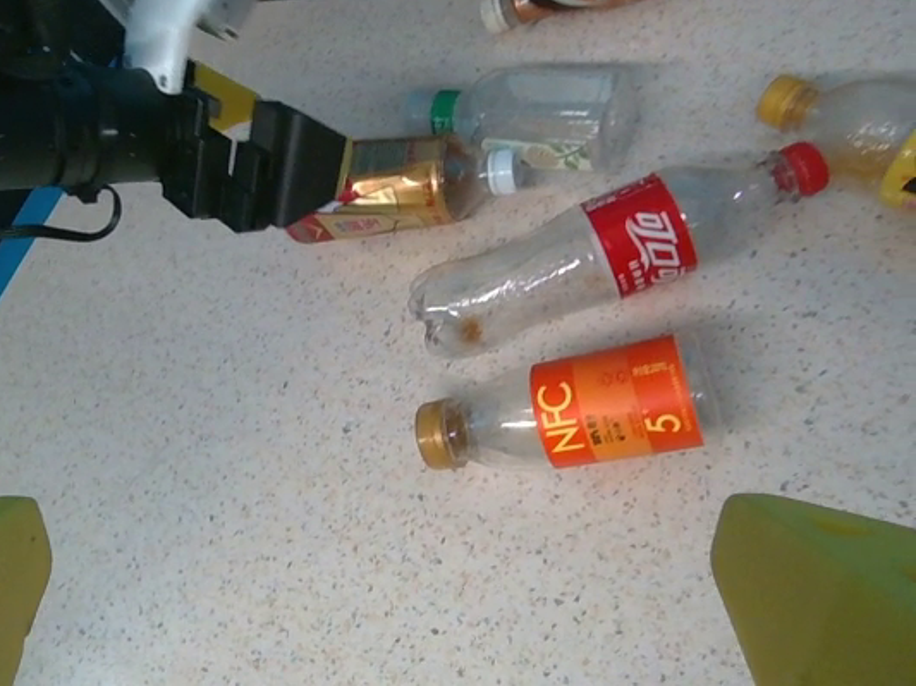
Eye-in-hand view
Along the approach direction, how far must the gripper still advance to reach the gold-labelled bottle at <860, 122>?
285mm
Left or right of the gripper: the gold-labelled bottle at <860, 122>?
Right
